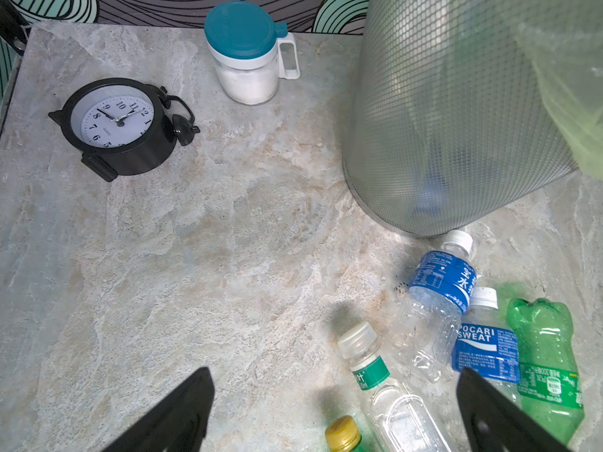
Query: Range to the white jar (cm)?
Result: Its depth is about 30.4 cm.
Query: How far is the fingertip position from the black alarm clock (cm)?
Result: Approximately 38.3 cm.
Query: how far away is the green label seen at (550, 385) from the camera in this shot
Use cm.
Result: Depth: 25.5 cm.
Query: To grab the white jar, do I steer left or right?
Result: Pretty sure it's left.
Query: For the next grasp on the green label seen at (550, 385), shift left or shift right?
Result: Right, judging by the image.
